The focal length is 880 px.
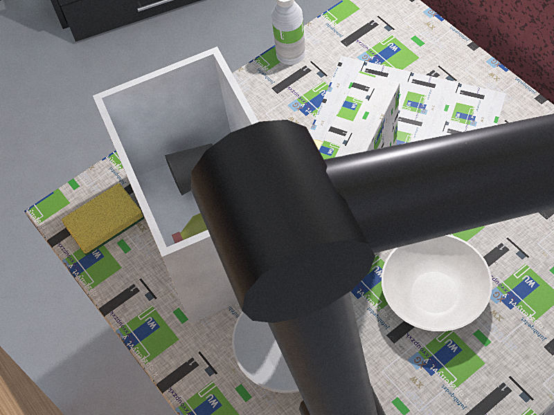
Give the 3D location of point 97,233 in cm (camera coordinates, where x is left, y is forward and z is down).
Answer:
(28.6, 141.1, 4.1)

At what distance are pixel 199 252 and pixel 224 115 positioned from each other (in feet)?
1.13

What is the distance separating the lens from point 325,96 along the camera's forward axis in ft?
5.06

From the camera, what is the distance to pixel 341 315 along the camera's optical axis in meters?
0.68

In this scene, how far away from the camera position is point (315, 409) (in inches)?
34.24

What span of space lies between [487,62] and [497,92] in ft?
0.22

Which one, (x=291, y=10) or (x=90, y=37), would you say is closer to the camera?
(x=291, y=10)

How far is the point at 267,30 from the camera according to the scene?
8.569 ft

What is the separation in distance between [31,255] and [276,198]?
1.85m

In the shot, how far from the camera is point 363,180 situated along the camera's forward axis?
58.0 cm

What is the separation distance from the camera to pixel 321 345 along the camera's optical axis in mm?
701

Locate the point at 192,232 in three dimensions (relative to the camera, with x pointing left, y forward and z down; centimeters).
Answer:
(13.1, 136.3, 3.8)

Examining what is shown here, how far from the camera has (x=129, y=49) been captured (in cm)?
262.0

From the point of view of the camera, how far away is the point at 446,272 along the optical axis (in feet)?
4.41

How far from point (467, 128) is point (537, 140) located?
2.833ft

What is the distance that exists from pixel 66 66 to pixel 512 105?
152.5cm

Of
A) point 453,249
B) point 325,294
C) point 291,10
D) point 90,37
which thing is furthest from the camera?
point 90,37

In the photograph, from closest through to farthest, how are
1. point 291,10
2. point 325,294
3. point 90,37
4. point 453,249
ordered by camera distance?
point 325,294 < point 453,249 < point 291,10 < point 90,37

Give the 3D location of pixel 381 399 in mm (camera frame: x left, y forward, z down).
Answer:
(-148, 1257, 274)

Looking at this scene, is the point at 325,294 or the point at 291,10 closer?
the point at 325,294

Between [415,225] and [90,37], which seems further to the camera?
[90,37]

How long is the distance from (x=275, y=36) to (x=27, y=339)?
1.07 meters

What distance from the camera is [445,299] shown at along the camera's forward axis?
1323 mm
